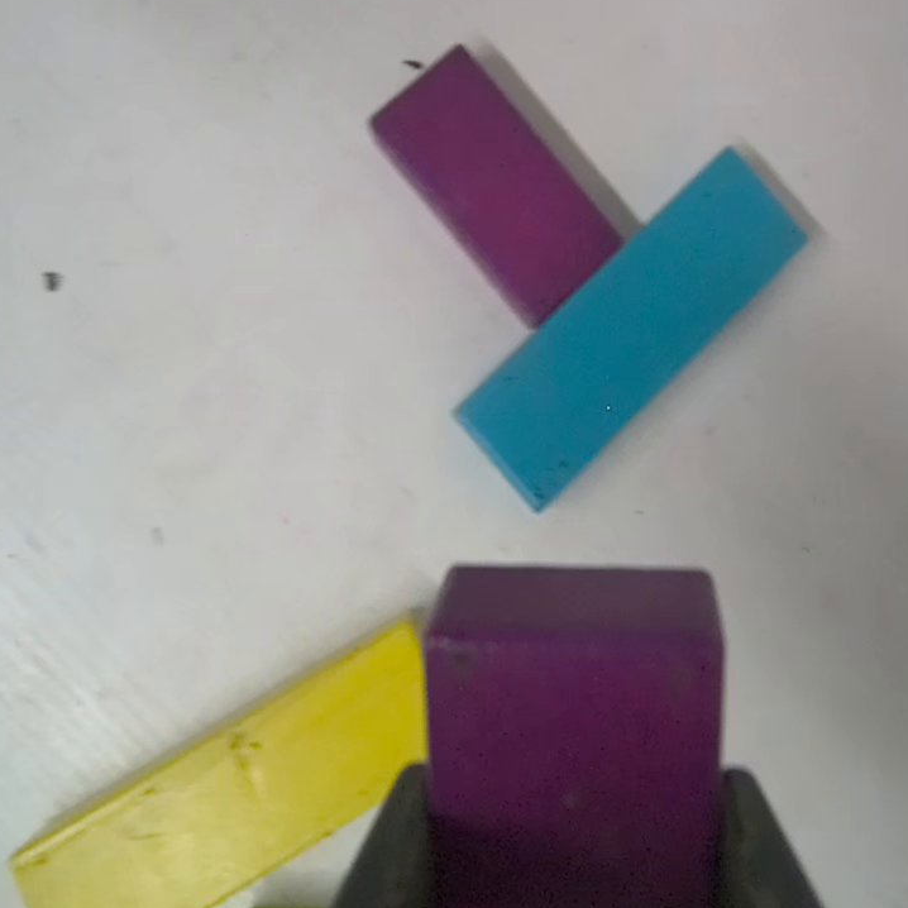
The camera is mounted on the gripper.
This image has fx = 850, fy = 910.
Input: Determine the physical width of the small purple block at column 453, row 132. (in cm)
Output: approx. 3.0 cm
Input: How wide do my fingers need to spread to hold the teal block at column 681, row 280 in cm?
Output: approx. 2.9 cm
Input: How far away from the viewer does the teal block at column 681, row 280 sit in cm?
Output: approx. 20.3 cm
